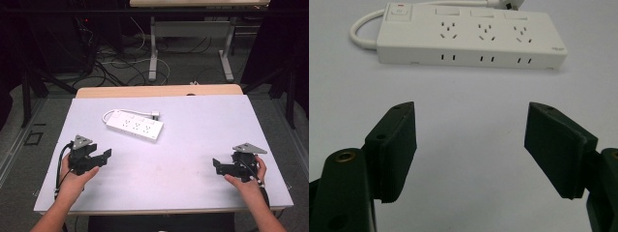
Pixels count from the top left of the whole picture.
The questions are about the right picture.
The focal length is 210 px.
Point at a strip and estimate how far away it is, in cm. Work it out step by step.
Pixel: (470, 36)
Endpoints: (350, 28), (559, 36)
Size in pixels = sqrt((559 - 350)**2 + (36 - 28)**2) = 209 px
Physical size ~ 25.5 cm
Distance from the camera = focal length * physical size / size in pixels = 210 * 25.5 / 209 = 25.6 cm
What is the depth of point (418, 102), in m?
0.210
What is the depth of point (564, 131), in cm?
8.1
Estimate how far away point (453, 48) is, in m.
0.226
